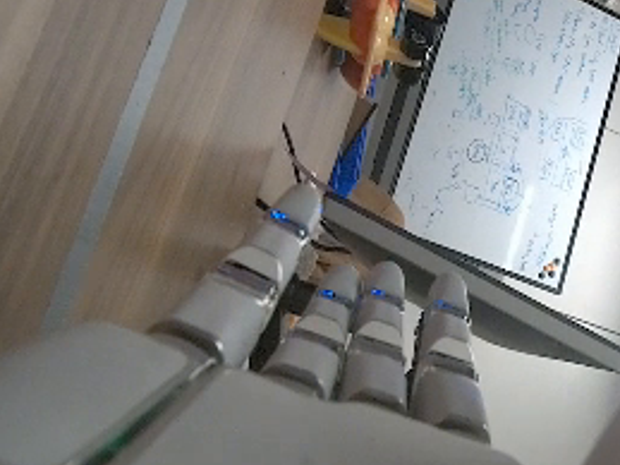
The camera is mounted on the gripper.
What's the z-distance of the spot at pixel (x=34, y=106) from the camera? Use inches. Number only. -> 8.9
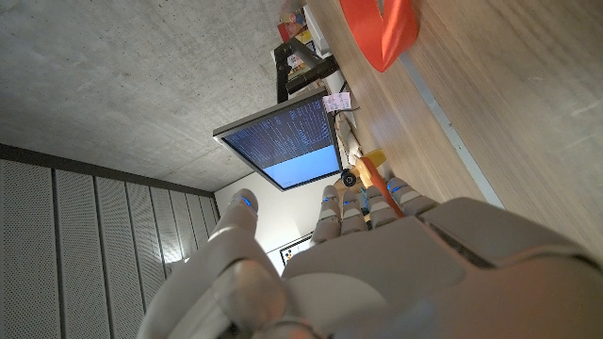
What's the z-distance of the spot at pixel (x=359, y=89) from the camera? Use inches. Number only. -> 19.3
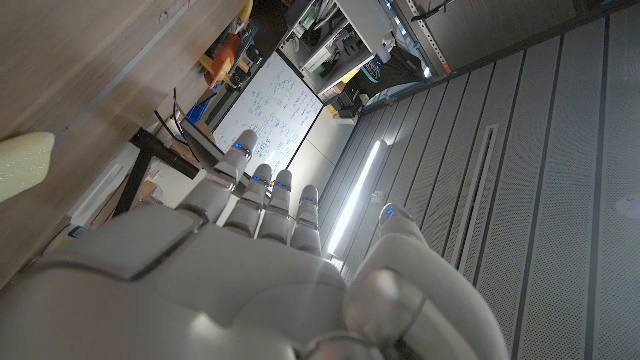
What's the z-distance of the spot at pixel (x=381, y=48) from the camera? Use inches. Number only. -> 80.9
